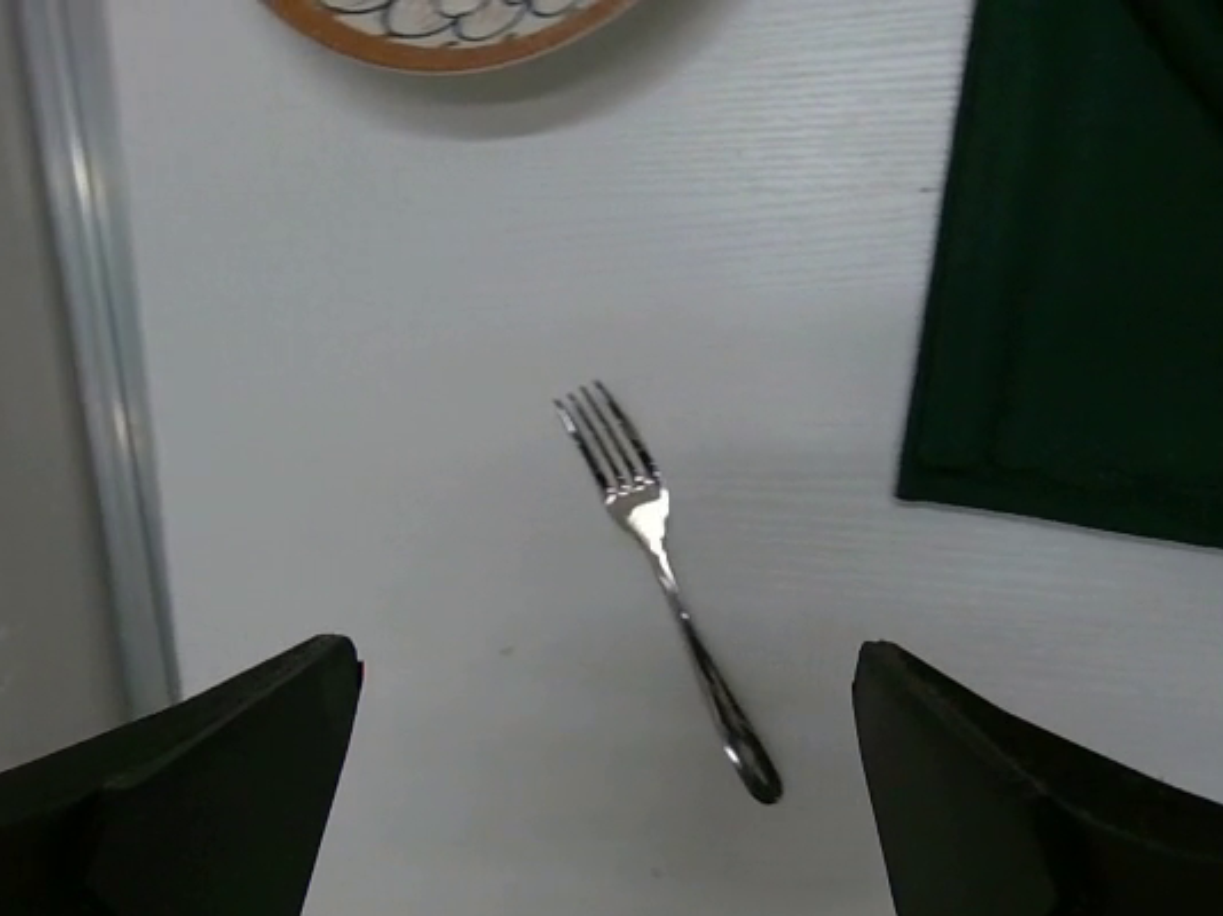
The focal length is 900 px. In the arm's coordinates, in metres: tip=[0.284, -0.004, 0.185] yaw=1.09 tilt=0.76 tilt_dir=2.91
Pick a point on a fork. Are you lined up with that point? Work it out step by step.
Fork: pixel (612, 447)
Where the gripper would land if lowered vertically: (737, 532)
Error right in the image ≈ -0.045 m
Error up in the image ≈ 0.030 m
Image right, in the arm's axes = (cos(yaw), sin(yaw)) = (cos(1.09), sin(1.09)) = (0.462, 0.887)
Image up, in the arm's axes = (-sin(yaw), cos(yaw)) = (-0.887, 0.462)
Move = error right × image right + error up × image up = -0.045 × (0.462, 0.887) + 0.030 × (-0.887, 0.462) = (-0.047, -0.026) m
New position = tip + move = (0.284, -0.004) + (-0.047, -0.026) = (0.237, -0.030) m
Distance to move = √((-0.047)² + (-0.026)²) = 0.054 m
Lined up (within 0.02 m)? 0.054 ≥ 0.02, so no
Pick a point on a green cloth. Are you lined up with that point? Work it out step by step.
Green cloth: pixel (1150, 344)
Where the gripper would land if lowered vertically: (737, 532)
Error right in the image ≈ 0.126 m
Error up in the image ≈ 0.062 m
Image right, in the arm's axes = (cos(yaw), sin(yaw)) = (cos(1.09), sin(1.09)) = (0.462, 0.887)
Image up, in the arm's axes = (-sin(yaw), cos(yaw)) = (-0.887, 0.462)
Move = error right × image right + error up × image up = 0.126 × (0.462, 0.887) + 0.062 × (-0.887, 0.462) = (0.003, 0.140) m
New position = tip + move = (0.284, -0.004) + (0.003, 0.140) = (0.287, 0.136) m
Distance to move = √(0.003² + 0.140²) = 0.140 m
Lined up (within 0.02 m)? 0.140 ≥ 0.02, so no
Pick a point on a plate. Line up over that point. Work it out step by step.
Plate: pixel (417, 35)
Where the gripper would land if lowered vertically: (737, 532)
Error right in the image ≈ -0.105 m
Error up in the image ≈ 0.166 m
Image right, in the arm's axes = (cos(yaw), sin(yaw)) = (cos(1.09), sin(1.09)) = (0.462, 0.887)
Image up, in the arm's axes = (-sin(yaw), cos(yaw)) = (-0.887, 0.462)
Move = error right × image right + error up × image up = -0.105 × (0.462, 0.887) + 0.166 × (-0.887, 0.462) = (-0.196, -0.016) m
New position = tip + move = (0.284, -0.004) + (-0.196, -0.016) = (0.088, -0.020) m
Distance to move = √((-0.196)² + (-0.016)²) = 0.197 m
Lined up before the move (within 0.02 m)? 0.197 ≥ 0.02, so no
